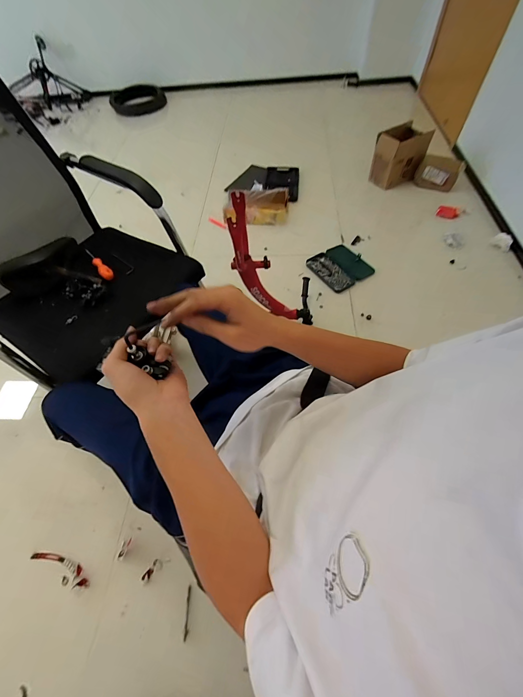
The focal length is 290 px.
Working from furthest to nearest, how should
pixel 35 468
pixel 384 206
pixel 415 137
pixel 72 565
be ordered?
1. pixel 384 206
2. pixel 415 137
3. pixel 35 468
4. pixel 72 565

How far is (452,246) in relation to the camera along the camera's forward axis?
4.554 ft

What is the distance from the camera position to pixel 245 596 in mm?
268

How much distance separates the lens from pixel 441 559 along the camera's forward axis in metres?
0.178

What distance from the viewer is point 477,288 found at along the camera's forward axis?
4.060 feet

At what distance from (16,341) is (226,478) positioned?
75.3 centimetres

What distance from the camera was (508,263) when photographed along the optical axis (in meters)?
1.284

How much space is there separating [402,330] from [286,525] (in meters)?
1.078

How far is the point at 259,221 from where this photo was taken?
5.394ft

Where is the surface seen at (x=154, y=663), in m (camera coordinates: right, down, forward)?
(-0.264, 0.773, 0.713)

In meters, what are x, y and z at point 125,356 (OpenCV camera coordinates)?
(-0.157, 0.009, 0.335)

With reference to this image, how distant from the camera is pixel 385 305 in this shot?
1.246 meters

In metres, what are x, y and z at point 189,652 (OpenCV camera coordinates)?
(-0.178, 0.754, 0.721)

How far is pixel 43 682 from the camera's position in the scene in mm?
726

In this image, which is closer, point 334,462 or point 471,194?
point 334,462

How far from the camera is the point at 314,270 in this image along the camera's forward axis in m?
1.401

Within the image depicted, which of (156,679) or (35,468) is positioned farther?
(35,468)

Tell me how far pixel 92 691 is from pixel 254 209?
1.889 metres

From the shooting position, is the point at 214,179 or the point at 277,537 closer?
the point at 277,537

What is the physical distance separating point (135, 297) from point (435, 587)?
0.820 meters

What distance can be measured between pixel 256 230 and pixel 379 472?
1463 mm

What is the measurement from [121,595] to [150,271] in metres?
0.913

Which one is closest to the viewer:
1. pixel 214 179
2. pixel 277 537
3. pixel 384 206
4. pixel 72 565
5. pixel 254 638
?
pixel 254 638
